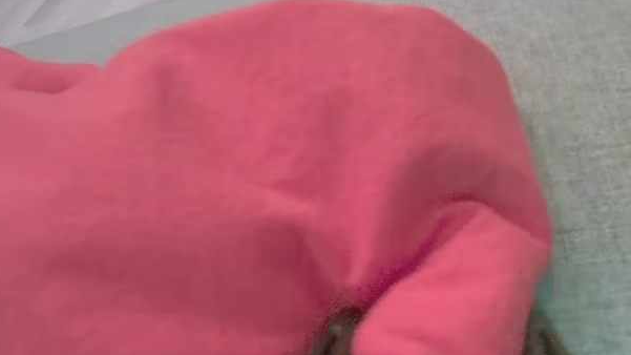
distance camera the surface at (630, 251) 9.2 centimeters
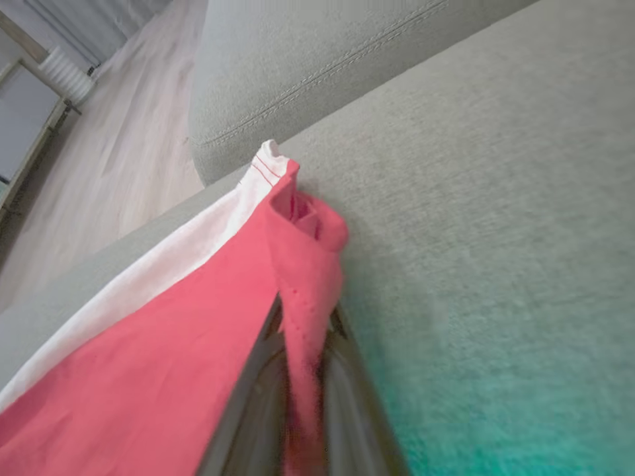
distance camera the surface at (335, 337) 7.7 centimeters
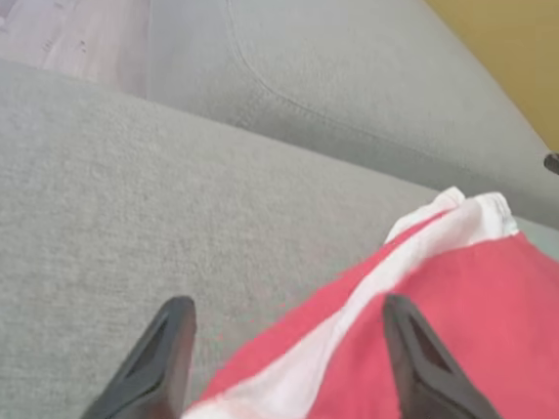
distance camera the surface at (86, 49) 99.5 centimeters
